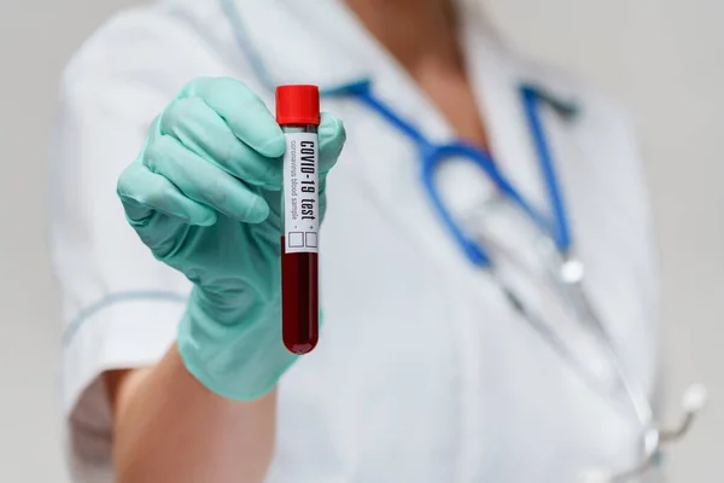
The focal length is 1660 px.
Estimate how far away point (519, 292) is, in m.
0.908
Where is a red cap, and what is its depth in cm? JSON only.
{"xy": [298, 105], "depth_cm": 65.0}
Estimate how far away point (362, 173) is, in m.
0.885
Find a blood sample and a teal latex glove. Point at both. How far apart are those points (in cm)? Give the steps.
Blood sample: at (301, 216), depth ≈ 64.4 cm
Teal latex glove: at (222, 226), depth ≈ 70.4 cm
Gap across the image ≈ 3.6 cm
Depth gap = 70.4 − 64.4 = 6.0 cm
Distance = √(gap across the image² + depth gap²) = √(3.6² + 6.0²) = 7.0 cm
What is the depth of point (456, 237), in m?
0.896
